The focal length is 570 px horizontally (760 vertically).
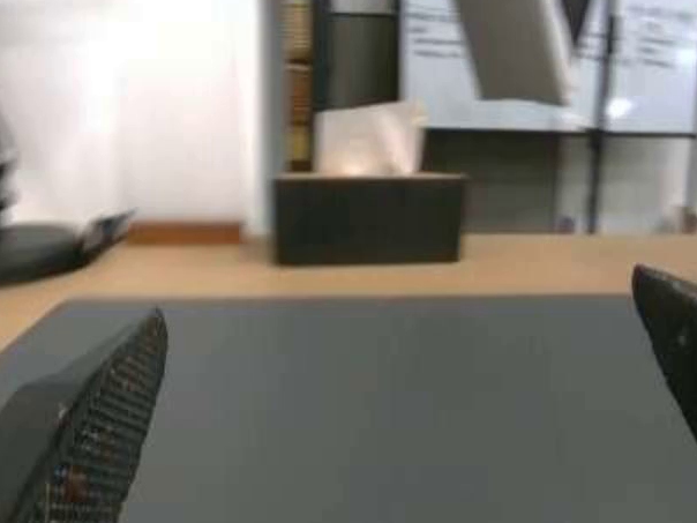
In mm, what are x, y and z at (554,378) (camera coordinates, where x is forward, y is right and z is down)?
(399, 146, 62)

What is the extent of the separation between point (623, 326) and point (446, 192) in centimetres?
24.3

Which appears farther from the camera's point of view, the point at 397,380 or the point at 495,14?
the point at 495,14

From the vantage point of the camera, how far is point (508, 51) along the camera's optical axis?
1.13 m

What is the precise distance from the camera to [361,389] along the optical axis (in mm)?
364

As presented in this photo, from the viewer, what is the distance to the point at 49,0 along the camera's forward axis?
0.74 m

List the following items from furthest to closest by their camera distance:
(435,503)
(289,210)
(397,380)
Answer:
(289,210), (397,380), (435,503)

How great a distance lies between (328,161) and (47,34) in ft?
1.34

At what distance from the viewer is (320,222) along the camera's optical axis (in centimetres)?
65.6

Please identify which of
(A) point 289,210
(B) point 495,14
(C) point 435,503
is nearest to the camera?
(C) point 435,503

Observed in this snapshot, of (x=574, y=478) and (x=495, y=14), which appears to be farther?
(x=495, y=14)

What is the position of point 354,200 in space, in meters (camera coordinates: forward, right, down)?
(0.657, 0.008, -0.053)

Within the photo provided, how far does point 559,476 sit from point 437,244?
1.314ft

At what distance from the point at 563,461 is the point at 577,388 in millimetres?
87

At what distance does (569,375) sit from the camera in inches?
15.94

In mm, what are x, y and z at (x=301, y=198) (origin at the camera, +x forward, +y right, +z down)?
(645, -53, -54)

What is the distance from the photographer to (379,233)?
671 millimetres

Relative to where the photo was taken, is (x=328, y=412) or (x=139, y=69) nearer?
(x=328, y=412)

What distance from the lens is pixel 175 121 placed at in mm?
780

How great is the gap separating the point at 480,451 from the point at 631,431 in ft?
0.35

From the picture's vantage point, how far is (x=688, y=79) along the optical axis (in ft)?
7.93

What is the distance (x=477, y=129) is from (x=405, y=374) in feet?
7.54

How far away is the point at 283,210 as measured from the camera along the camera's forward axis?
0.65 m
